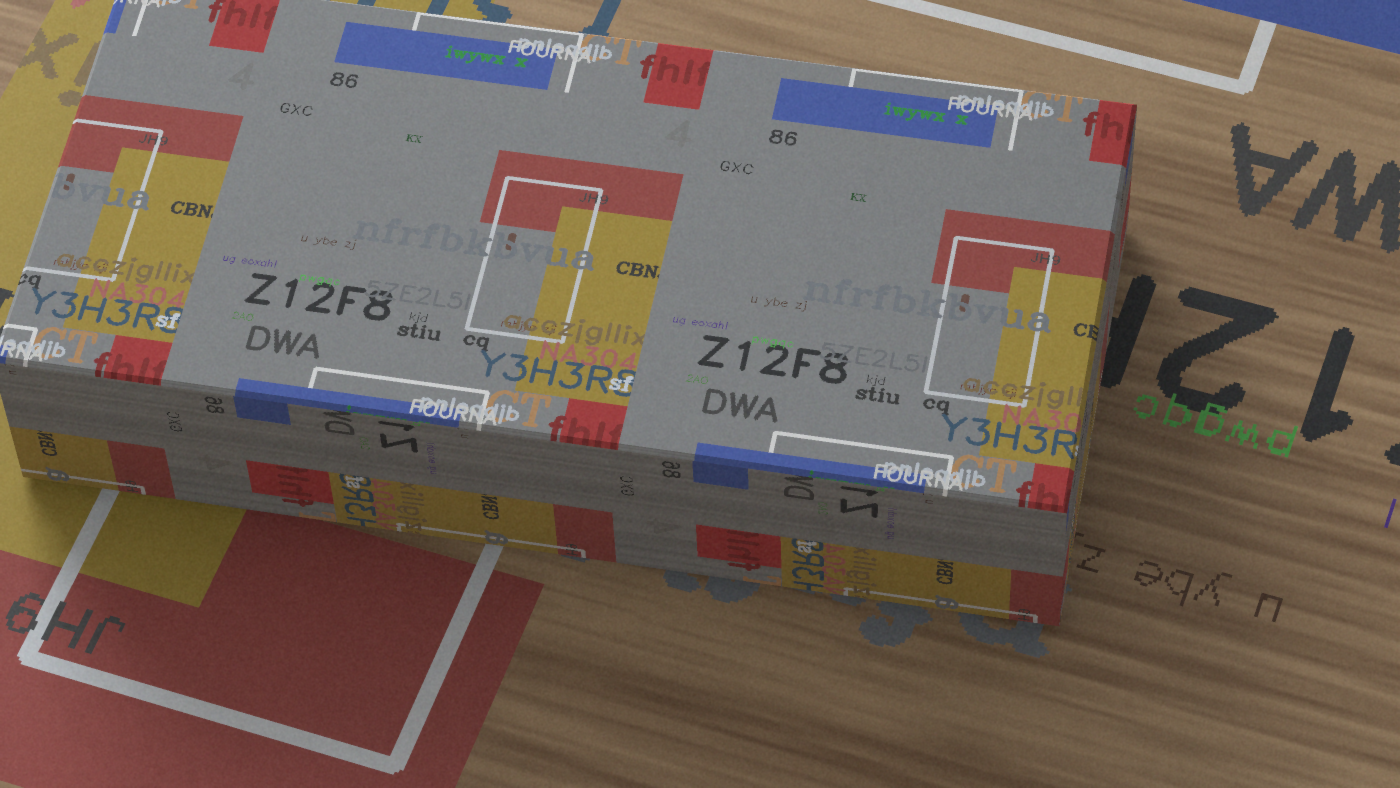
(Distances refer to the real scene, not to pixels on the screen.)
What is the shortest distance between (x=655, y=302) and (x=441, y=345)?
1.42 inches

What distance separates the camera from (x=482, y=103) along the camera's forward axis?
77.5 cm

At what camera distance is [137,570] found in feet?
2.509

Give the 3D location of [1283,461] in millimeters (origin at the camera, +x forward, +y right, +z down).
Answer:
(770, 99, 11)

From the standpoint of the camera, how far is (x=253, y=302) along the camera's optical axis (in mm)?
752

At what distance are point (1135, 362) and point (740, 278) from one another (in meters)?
0.076

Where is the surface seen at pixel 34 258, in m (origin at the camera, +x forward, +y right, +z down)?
(0.758, -0.111, -0.023)

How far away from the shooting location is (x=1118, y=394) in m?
0.779

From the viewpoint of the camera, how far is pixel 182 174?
0.768m

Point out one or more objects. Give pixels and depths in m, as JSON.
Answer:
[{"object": "box", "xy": [579, 297], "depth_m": 0.750}]

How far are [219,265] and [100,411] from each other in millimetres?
31

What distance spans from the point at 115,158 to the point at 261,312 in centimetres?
4.2

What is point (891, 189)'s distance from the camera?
0.761 meters

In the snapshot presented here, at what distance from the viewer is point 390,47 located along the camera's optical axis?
0.782 meters

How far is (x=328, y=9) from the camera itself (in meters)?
0.787
